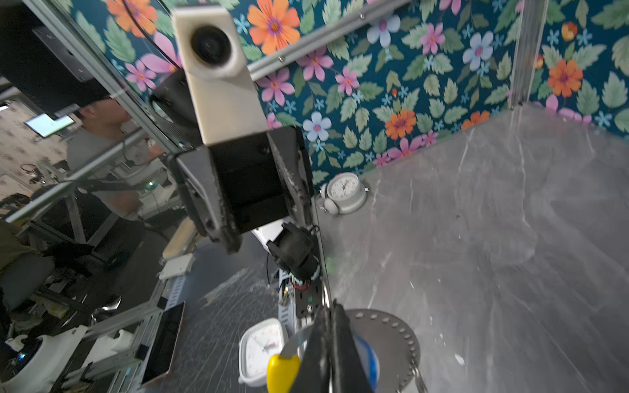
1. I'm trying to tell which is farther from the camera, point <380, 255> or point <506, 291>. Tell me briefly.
Point <380, 255> lies farther out.
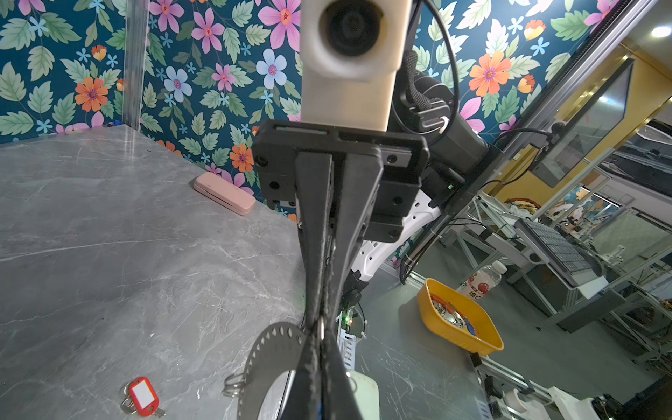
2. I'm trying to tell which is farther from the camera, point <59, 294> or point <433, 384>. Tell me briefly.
Point <433, 384> lies farther out.
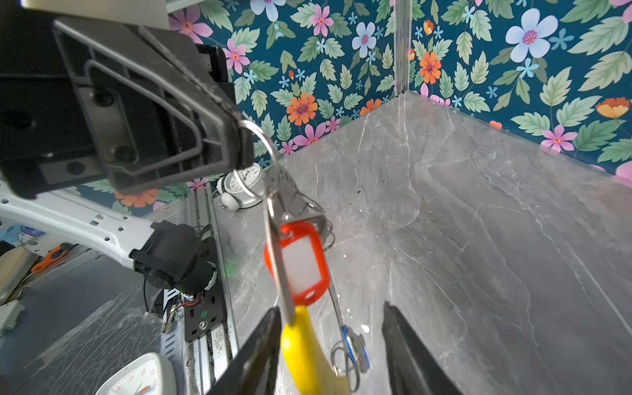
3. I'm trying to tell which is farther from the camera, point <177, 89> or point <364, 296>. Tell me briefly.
Point <364, 296> lies farther out.
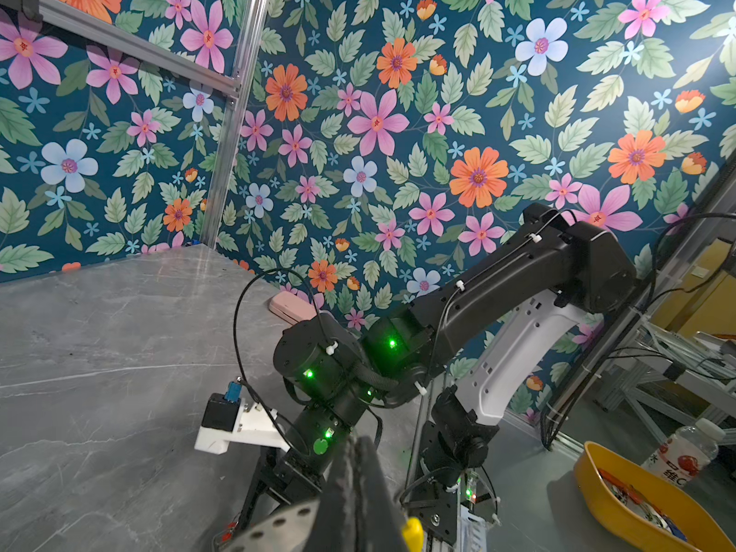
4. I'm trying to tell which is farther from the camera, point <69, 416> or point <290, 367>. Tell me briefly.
Point <69, 416> lies farther out.
